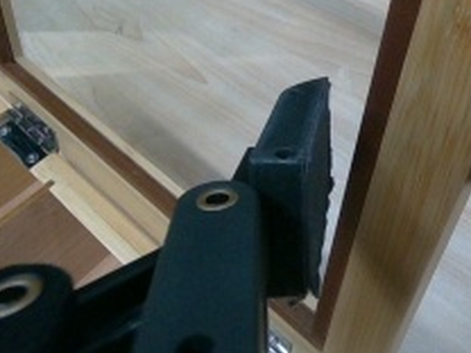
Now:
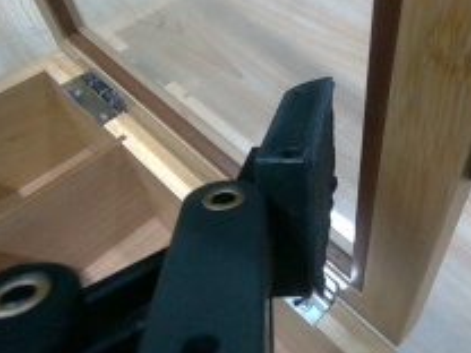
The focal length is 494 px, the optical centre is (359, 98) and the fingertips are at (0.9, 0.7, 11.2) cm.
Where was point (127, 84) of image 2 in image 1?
[64, 117]
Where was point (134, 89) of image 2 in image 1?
[72, 122]
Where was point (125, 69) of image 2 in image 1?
[61, 98]
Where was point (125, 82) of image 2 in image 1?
[62, 114]
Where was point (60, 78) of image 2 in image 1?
out of view
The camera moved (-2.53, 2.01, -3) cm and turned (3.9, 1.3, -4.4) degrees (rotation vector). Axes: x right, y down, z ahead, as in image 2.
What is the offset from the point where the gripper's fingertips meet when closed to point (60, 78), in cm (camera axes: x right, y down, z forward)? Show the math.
Same point in image 1: out of view, so can't triangulate
Depth ≈ 24.8 cm
Right of the camera ≈ -15.2 cm
Down from the camera ≈ -1.1 cm
From the fingertips = (right, down, depth) - fingertips = (-15.2, -1.1, 24.8) - (0.9, 0.7, 11.2) = (-16.1, -1.8, 13.6) cm
Between the fingers? no
